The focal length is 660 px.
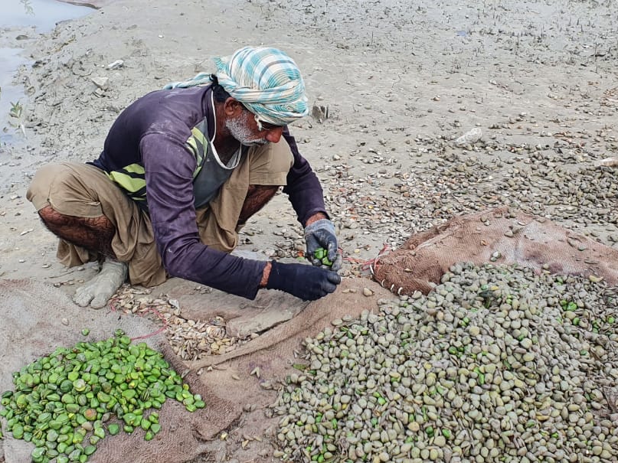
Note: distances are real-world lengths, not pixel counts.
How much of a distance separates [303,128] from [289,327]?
301 centimetres

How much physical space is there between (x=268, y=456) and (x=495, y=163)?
10.2ft

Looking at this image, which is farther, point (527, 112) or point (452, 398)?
point (527, 112)

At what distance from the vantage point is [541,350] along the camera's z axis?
8.88 feet

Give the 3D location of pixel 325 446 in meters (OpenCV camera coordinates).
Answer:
(0.06, 0.84, 2.57)

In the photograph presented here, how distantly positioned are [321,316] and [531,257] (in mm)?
1164

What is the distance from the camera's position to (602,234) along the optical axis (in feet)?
12.8

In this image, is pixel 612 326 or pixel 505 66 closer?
pixel 612 326

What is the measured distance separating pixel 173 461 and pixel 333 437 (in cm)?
63

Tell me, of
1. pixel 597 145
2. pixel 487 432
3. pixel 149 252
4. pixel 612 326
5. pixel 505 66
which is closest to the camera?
pixel 487 432

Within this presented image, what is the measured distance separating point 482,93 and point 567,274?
3.51 m

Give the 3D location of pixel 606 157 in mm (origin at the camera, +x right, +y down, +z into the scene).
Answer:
(2300, -577, 4879)

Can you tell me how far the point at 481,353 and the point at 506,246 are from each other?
3.02 feet

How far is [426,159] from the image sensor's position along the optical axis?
201 inches

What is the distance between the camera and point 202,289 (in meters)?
3.54

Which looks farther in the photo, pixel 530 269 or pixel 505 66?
pixel 505 66

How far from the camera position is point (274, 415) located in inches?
109

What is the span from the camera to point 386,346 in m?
2.87

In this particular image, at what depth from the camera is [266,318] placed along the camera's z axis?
3.24m

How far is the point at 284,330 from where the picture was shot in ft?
10.2

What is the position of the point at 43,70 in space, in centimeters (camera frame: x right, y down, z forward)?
(-285, -174, 745)

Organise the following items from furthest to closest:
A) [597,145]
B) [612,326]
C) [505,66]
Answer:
[505,66], [597,145], [612,326]

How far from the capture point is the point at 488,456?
2.39 metres
